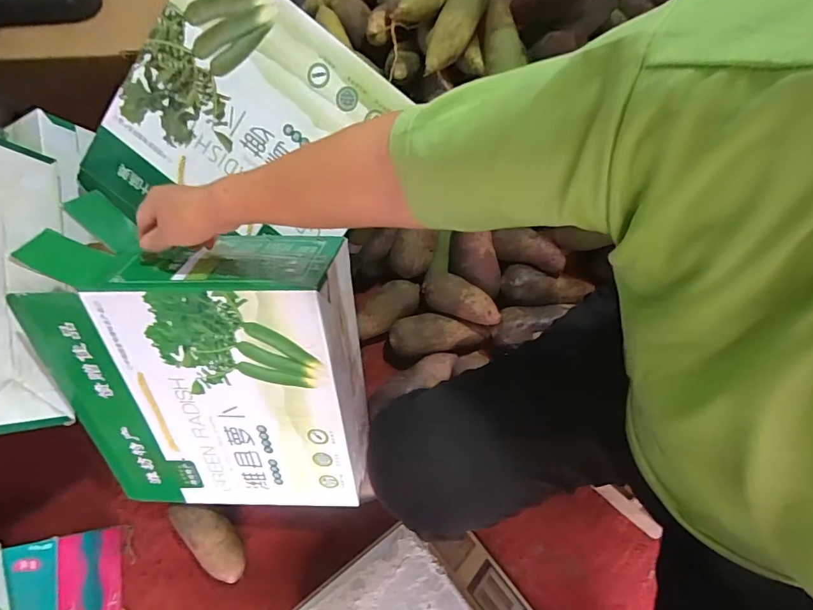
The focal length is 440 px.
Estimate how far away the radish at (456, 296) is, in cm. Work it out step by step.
Opposite edges: (422, 285), (499, 311)
Physical size ≈ 13.7 cm
Apparent size = sqrt((499 - 422)^2 + (311 - 285)^2) = 81 px
Distance from the camera = focal length * physical size / apparent size = 440 * 13.7 / 81 = 74.4 cm
